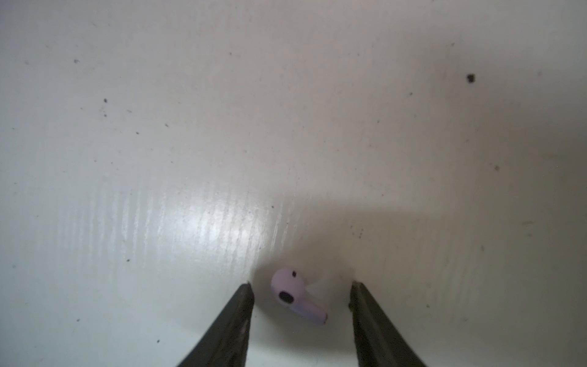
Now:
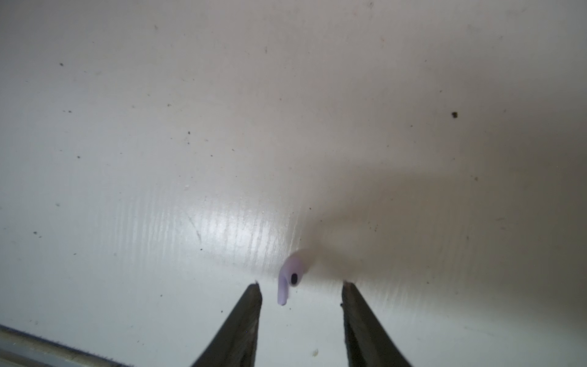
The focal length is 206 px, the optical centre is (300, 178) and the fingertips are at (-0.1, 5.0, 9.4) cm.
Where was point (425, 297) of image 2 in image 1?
[424, 326]
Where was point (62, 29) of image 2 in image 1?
out of view
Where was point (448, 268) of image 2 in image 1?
[455, 287]
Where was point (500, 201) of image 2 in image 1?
[528, 199]
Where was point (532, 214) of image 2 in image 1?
[569, 216]
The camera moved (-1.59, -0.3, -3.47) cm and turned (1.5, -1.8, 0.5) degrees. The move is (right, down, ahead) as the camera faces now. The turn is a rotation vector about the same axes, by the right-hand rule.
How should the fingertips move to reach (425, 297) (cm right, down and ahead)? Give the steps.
Same point in image 1: (424, 326)
Lens distortion: small
Corrected for the turn = (424, 326) rotated by (-1.5, 1.8, -0.5) degrees = (437, 336)
Shift in y = 336 - 297 = 39 px
Pixels from centre = 336 - 178 = 158 px
Depth = (focal length * move down - pixels from centre * move ahead) / shift = (206 * (-0.3) - 158 * (-3.47)) / 39 = (-61.8 - (-548.26)) / 39 = 486.46 / 39 = 12.5 cm
Right of the camera ≈ 7.5 cm
Down from the camera ≈ 6.8 cm
Offset = (right, down, depth) - fingertips = (7.5, 6.8, 12.5) - (-0.1, 5.0, 9.4) = (7.6, 1.8, 3.1) cm
Between the fingers? no
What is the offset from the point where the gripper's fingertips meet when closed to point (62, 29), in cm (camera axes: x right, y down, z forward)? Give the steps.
Same point in image 1: out of view, so can't triangulate
Depth ≈ 13.3 cm
Right of the camera ≈ -15.4 cm
Down from the camera ≈ -9.0 cm
Offset = (right, down, depth) - fingertips = (-15.4, -9.0, 13.3) - (-0.1, 5.0, 9.4) = (-15.3, -14.0, 3.9) cm
Between the fingers? no
